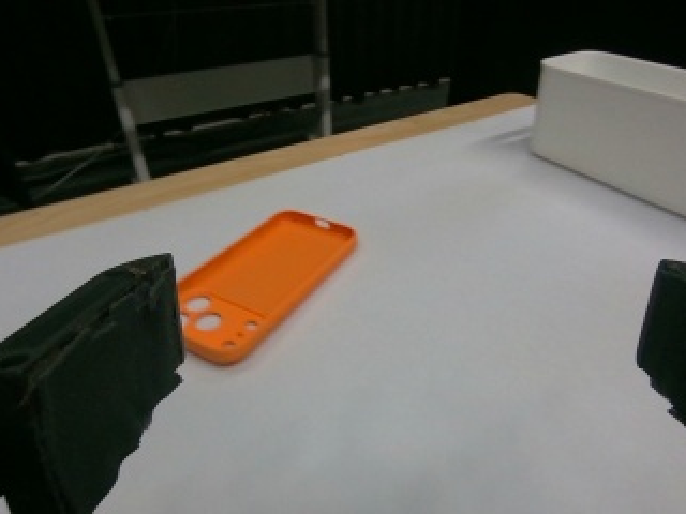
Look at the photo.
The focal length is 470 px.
[request] Could you estimate how far pixel <318, 243> is from the camera? [millimeters] Leave out the unit.
[reply] 362
[request] Camera distance of pixel <359, 399>? [millimeters] Leave out the unit.
[reply] 244
[request] Which of pixel <620, 159> and pixel <18, 180> is at the front, depth-wise?
[reply] pixel <620, 159>
[request] Can you tell me whether pixel <558, 148> or pixel <146, 138> is closer to the camera?
[reply] pixel <558, 148>
[request] Can you tell how far pixel <296, 279> is from the camera? [millimeters] Leave out the unit.
[reply] 325
